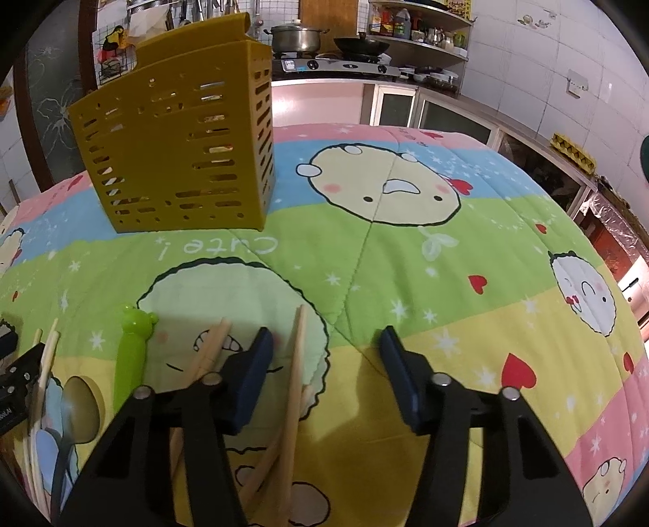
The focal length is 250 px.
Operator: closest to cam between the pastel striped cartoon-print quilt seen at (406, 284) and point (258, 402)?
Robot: point (258, 402)
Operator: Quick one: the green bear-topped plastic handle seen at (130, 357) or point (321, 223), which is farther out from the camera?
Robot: point (321, 223)
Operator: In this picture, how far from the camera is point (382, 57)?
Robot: 1086 mm
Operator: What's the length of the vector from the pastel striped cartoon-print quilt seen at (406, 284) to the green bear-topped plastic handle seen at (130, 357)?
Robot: 161 mm
